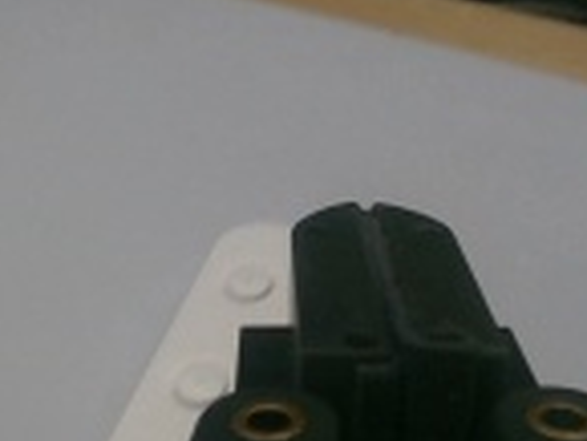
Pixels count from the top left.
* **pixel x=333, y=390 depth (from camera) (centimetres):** 7.8
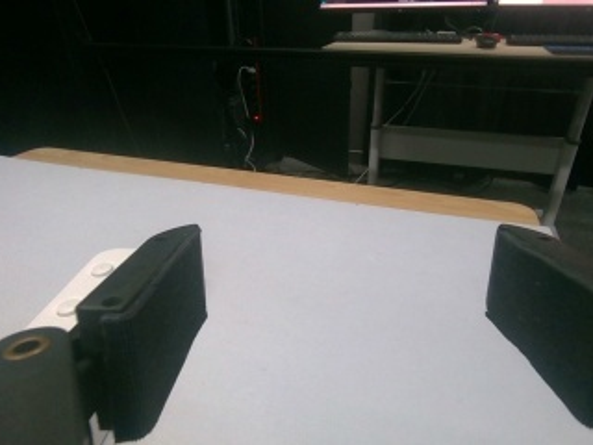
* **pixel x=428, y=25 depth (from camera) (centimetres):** 165.3
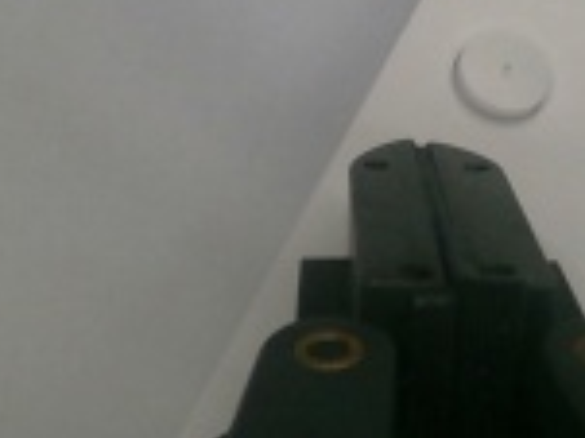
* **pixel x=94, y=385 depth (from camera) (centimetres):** 13.6
